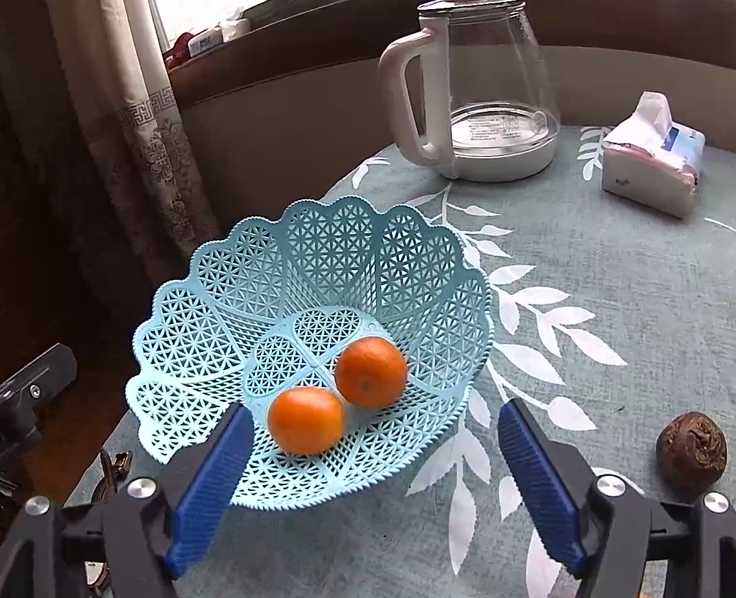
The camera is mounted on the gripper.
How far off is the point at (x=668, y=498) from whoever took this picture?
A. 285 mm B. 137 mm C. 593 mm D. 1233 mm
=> B. 137 mm
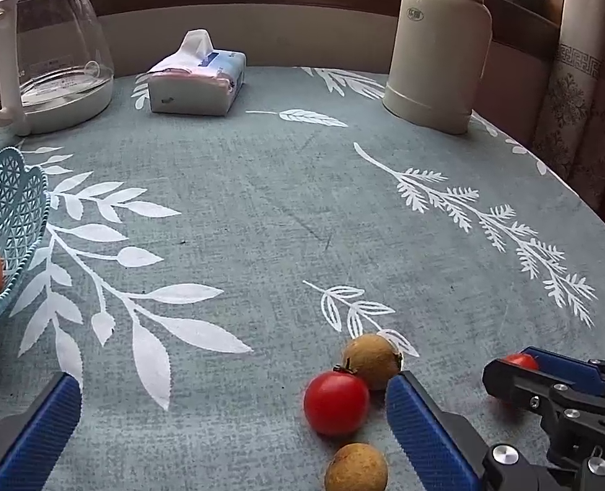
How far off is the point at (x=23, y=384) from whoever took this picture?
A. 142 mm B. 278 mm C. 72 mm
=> A. 142 mm
